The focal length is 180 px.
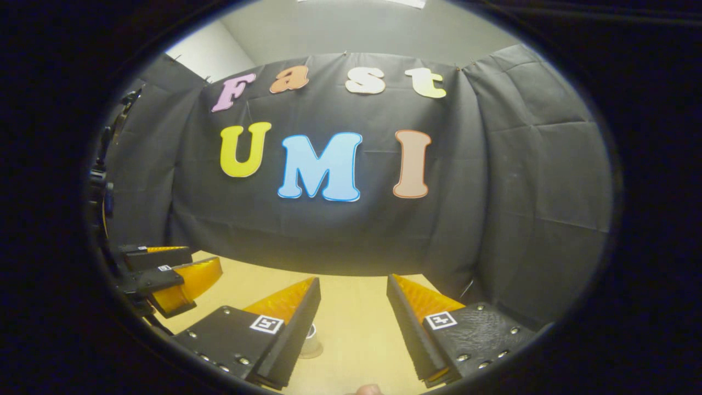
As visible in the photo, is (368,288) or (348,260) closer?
(368,288)

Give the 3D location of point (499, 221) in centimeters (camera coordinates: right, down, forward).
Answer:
(57.2, 8.3, 50.2)

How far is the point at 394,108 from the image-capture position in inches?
26.69

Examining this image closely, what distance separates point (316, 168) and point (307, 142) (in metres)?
0.14

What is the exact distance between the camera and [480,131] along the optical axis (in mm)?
597

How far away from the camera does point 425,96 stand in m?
0.66

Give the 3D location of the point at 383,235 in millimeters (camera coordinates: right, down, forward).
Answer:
(125, 150, 686)

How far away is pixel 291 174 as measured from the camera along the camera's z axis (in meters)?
0.72

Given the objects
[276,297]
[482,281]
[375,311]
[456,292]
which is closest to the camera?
[276,297]

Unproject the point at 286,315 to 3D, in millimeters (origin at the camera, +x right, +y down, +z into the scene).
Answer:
(-39, 76, 79)

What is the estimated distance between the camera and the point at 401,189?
655mm

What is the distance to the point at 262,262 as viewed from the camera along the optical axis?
0.74 metres

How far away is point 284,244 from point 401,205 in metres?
0.53

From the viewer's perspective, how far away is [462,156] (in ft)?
2.02

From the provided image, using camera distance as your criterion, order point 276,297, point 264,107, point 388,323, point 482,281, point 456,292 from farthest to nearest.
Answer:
point 264,107 → point 456,292 → point 482,281 → point 388,323 → point 276,297

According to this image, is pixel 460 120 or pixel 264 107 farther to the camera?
pixel 264 107

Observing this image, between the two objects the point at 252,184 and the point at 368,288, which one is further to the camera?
the point at 252,184

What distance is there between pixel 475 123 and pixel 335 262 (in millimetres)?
972

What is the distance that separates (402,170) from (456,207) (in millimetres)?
278

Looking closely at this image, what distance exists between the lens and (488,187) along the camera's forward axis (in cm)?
58.8

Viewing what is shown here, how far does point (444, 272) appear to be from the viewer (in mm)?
629

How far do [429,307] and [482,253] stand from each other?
0.72 m

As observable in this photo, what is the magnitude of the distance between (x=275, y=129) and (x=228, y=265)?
0.76m
